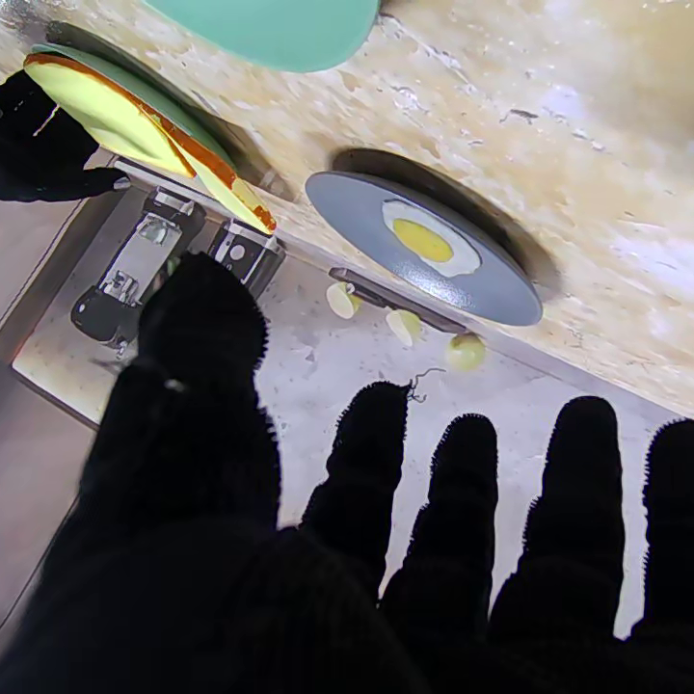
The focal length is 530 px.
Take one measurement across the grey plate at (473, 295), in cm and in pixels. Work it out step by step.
True size ≈ 16.9 cm
Opposite edges: (314, 175), (542, 315)
Size in pixels = √((542 − 314)² + (315 − 175)²) = 268 px
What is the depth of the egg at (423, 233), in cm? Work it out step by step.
True size ≈ 7.7 cm
Opposite edges: (384, 202), (472, 272)
Size in pixels = √((472 − 384)² + (272 − 202)²) = 112 px
Depth = focal length × true size ÷ size in pixels = 530 × 7.7 ÷ 112 = 36.4 cm
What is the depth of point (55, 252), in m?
0.72
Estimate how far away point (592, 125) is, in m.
0.18
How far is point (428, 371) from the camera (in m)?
0.61
